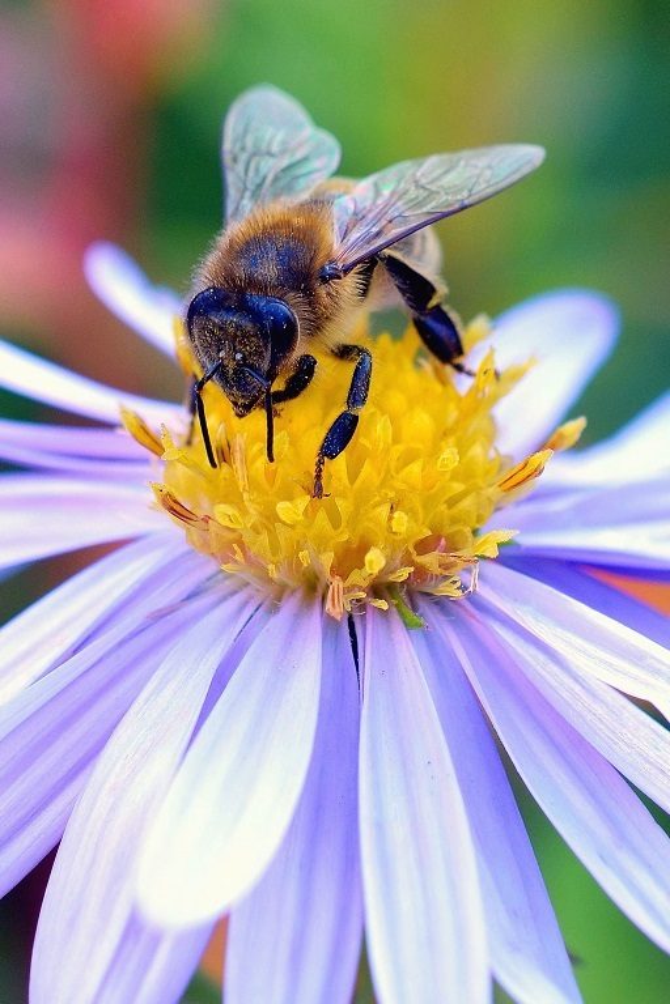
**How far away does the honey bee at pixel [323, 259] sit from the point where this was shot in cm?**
5.4 cm

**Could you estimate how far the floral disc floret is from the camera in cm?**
5.4 cm

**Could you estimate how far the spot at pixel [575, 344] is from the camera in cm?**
7.1 cm

